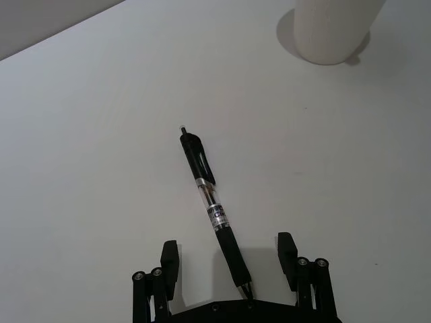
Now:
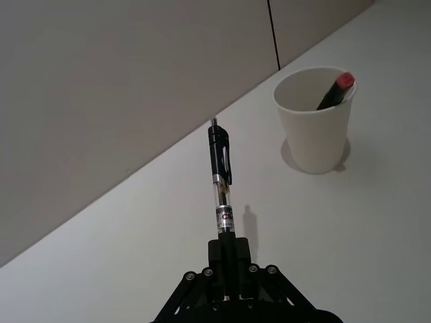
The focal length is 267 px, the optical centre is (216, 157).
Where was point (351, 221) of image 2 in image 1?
[357, 126]
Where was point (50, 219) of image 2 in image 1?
out of view
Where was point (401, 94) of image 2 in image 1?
out of view
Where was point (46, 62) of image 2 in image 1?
out of view
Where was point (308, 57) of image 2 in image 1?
out of view
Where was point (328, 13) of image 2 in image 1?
out of view
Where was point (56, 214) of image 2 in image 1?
out of view
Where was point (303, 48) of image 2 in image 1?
out of view
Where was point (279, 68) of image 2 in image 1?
out of view
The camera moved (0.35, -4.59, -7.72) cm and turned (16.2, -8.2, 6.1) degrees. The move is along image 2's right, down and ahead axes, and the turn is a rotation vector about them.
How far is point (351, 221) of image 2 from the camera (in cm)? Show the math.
Same point in image 1: (357, 126)
Lens distortion: small
With the camera's turn undone = (357, 126) rotated by (-16.2, 8.2, -6.1) degrees = (410, 184)
Shift in x = 410 - 351 = 59 px
Pixels from centre = 410 - 216 = 194 px
Depth = (focal length * move right - pixels from centre * move ahead) / shift = (267 * 0.35 - 194 * (-7.72)) / 59 = (93.45 - (-1497.68)) / 59 = 1591.13 / 59 = 27.0 cm
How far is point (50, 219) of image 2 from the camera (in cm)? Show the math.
Same point in image 1: out of view, so can't triangulate
Depth ~ 38.8 cm
